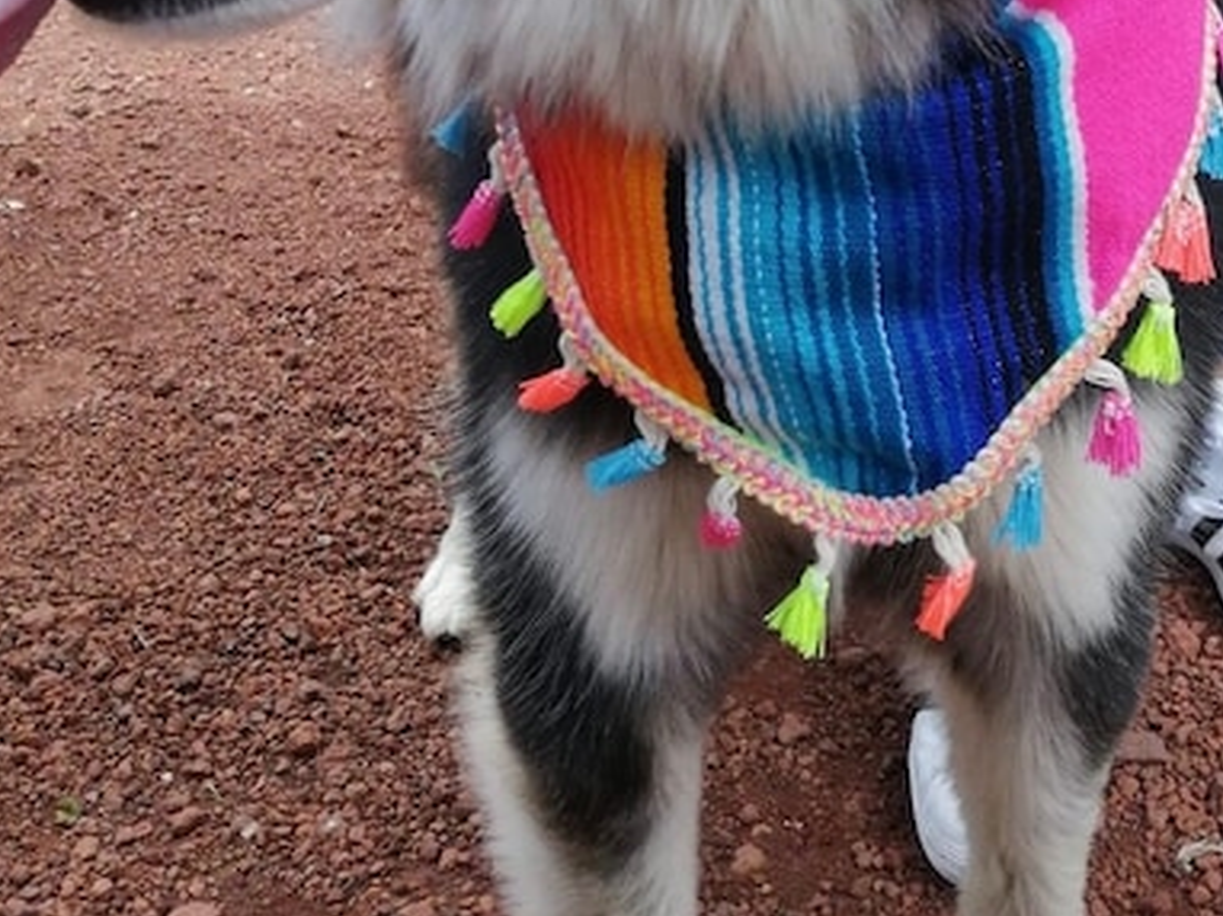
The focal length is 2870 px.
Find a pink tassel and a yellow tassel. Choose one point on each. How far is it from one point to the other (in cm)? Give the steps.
Pink tassel: at (946, 584), depth ≈ 121.9 cm
Yellow tassel: at (805, 606), depth ≈ 120.6 cm
Offset in the image plane ≈ 6.0 cm
Depth offset = 121.9 - 120.6 = 1.3 cm
Straight-line distance = √(offset in the image plane² + depth offset²) = √(6.0² + 1.3²) = 6.1 cm
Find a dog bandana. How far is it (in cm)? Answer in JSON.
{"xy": [904, 248], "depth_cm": 118.0}
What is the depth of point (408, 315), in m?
1.984
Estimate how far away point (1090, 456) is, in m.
1.237
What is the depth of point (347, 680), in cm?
164.1
